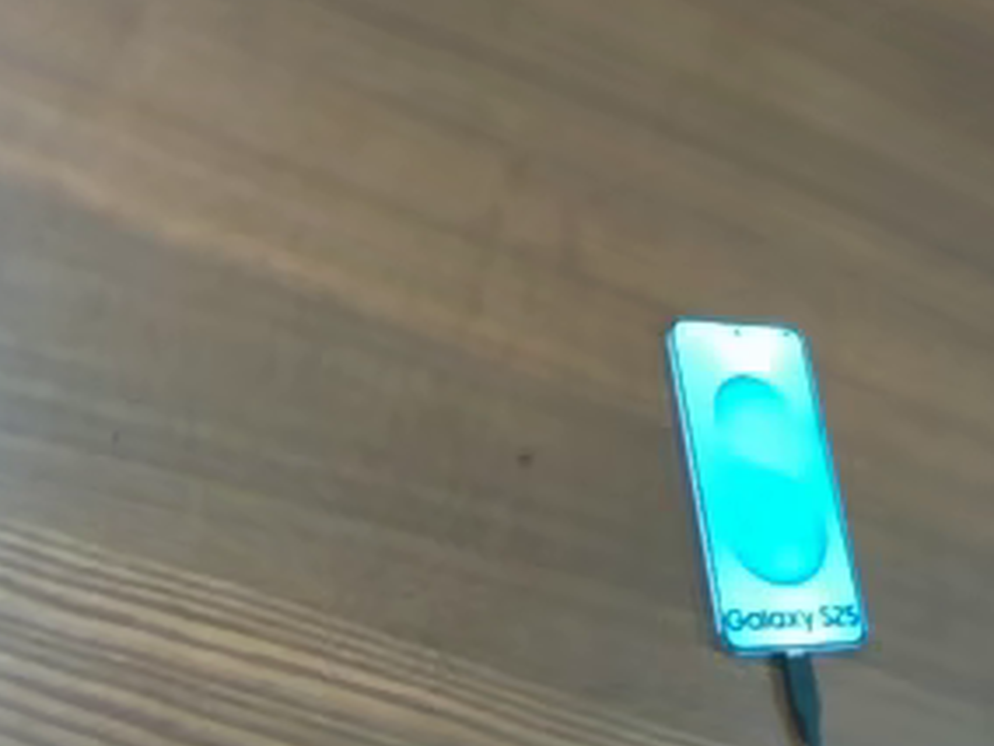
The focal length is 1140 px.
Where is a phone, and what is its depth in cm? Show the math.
Pixel: (743, 394)
Endpoints: (734, 325), (795, 652)
Size in the image = √((795 - 734)² + (652 - 325)²) = 333 px
Actual size ≈ 14.4 cm
Depth = focal length × actual size / size in the image = 1140 × 14.4 / 333 = 49.3 cm
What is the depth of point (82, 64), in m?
0.433
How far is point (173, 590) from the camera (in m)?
0.371
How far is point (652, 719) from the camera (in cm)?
42.1
